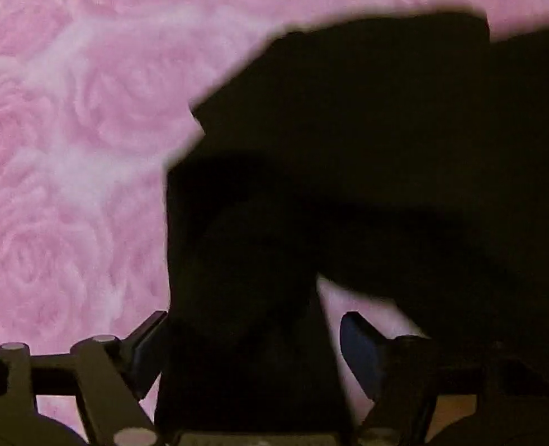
Operator: Say the depth of point (102, 103).
Robot: about 24.6 centimeters
Operator: Need depth of point (515, 22) from the camera.
Robot: about 21.7 centimeters
Operator: If you stretched a string from point (352, 138) straight to point (515, 22), how long would it be?
Robot: about 15.1 centimeters
Operator: What's the straight distance from point (265, 105) over to point (102, 103)?
Robot: about 11.3 centimeters
Operator: More than 10 centimeters between the camera and point (51, 29)? (Y/N)
Robot: Y
Operator: please estimate depth for point (363, 340)
Robot: about 11.0 centimeters
Operator: So is point (228, 70) further from the camera than 10 centimeters, would you say? (Y/N)
Robot: Y
